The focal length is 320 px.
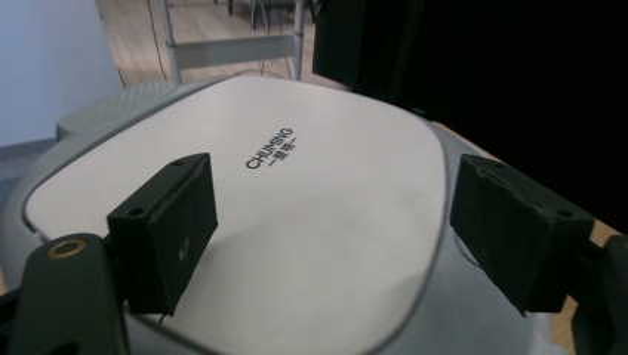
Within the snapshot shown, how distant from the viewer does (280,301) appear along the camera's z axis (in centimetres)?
9.6

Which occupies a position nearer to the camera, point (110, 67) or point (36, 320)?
point (36, 320)

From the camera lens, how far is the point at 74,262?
0.196 ft

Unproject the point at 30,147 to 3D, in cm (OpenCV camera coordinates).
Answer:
(-124.0, -13.4, 139.4)

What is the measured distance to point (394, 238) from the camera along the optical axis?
11.8cm

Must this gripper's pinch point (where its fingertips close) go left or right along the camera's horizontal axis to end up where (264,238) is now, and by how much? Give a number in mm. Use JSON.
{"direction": "left", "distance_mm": 27}

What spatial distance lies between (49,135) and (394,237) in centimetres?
177.9

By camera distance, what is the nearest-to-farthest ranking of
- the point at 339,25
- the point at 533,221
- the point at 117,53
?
1. the point at 533,221
2. the point at 339,25
3. the point at 117,53

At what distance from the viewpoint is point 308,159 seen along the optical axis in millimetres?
149

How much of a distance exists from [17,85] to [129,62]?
3.790ft

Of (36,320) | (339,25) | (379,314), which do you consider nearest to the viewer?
(36,320)

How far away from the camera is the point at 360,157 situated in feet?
0.504

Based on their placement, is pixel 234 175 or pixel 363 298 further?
pixel 234 175

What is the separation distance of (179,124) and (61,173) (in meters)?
0.055

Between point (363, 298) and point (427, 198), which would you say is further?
point (427, 198)

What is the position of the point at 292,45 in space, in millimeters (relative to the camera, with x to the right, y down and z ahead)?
(-131, -810, 1955)

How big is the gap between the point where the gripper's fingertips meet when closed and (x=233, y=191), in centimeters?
4.5

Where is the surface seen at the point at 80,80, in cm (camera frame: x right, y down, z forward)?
(-99.8, -41.7, 136.4)

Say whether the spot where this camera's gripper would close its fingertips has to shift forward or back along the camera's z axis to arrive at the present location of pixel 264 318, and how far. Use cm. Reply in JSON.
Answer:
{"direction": "back", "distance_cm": 2.0}

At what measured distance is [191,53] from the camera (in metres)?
1.673

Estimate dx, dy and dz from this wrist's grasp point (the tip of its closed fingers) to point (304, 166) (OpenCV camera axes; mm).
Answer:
(-14, -7, 33)

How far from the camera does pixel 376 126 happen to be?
0.584 feet

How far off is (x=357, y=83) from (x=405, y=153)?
1836 mm

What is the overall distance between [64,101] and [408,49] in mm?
1537

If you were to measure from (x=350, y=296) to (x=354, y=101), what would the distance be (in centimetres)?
13.1

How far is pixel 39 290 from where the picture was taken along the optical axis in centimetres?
5.4

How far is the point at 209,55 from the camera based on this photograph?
172.4 centimetres
